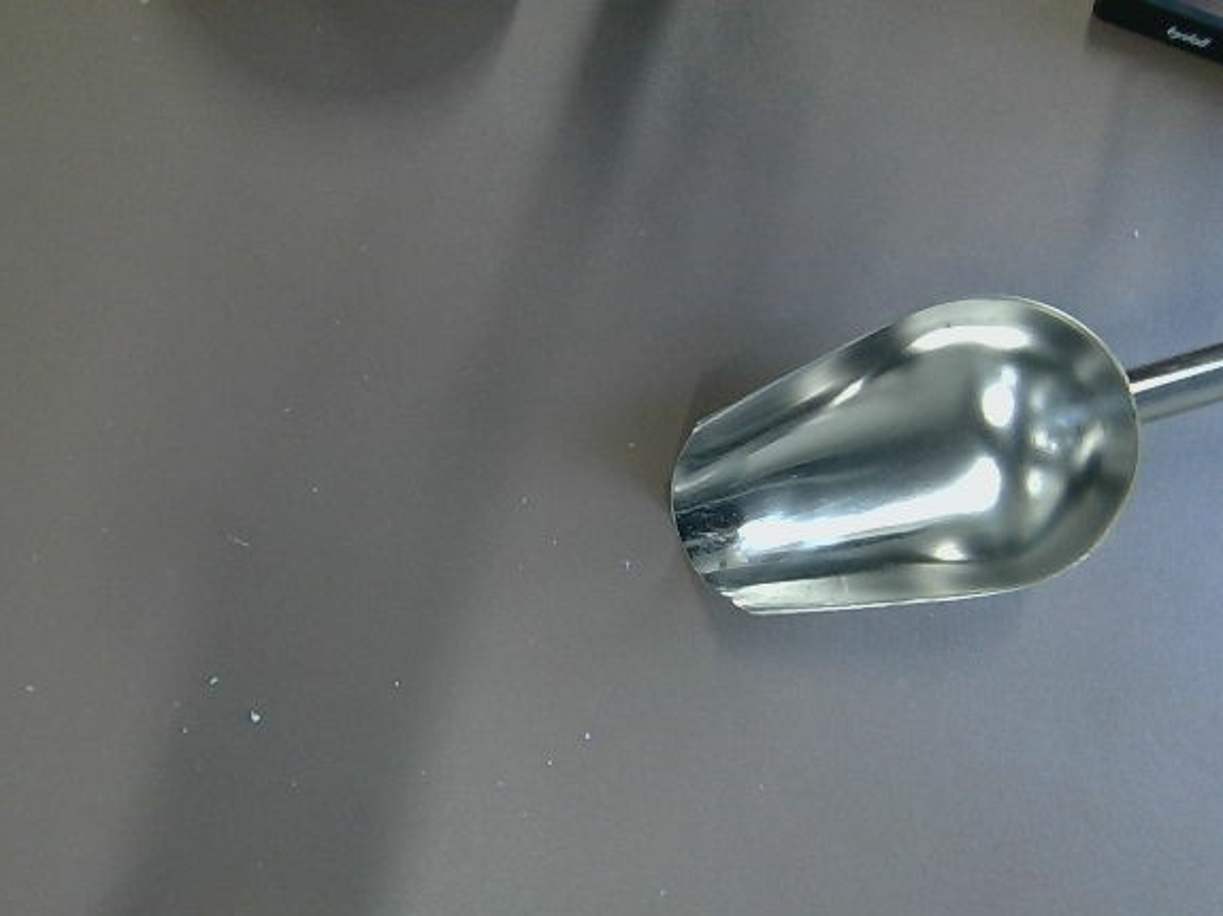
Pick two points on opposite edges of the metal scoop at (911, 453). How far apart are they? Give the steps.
True size ≈ 14.9 cm
Endpoints: (673, 475), (1136, 433)
Size in pixels = √((1136 − 673)² + (475 − 433)²) = 465 px
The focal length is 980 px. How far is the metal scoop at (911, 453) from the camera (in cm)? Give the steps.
Distance from the camera = focal length × true size / size in pixels = 980 × 14.9 / 465 = 31.4 cm
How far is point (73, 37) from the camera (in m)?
0.354
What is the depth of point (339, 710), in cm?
34.7
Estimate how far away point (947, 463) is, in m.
0.322
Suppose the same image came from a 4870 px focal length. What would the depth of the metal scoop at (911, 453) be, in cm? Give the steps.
Distance from the camera = focal length × true size / size in pixels = 4870 × 14.9 / 465 = 156.0 cm
